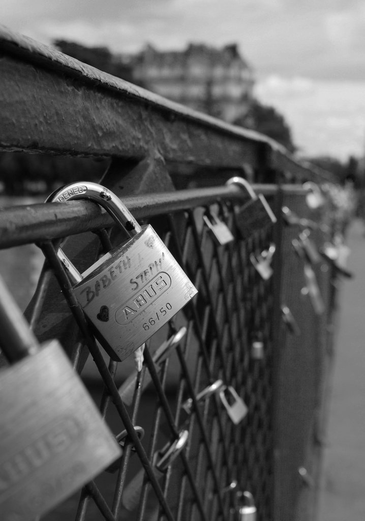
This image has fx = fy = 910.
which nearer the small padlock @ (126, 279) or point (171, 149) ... the small padlock @ (126, 279)
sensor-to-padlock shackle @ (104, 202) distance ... 44.2cm
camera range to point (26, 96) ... 41.2cm
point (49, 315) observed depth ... 45.8cm
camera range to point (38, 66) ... 41.9cm
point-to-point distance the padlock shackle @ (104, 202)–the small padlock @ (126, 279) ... 4.1cm
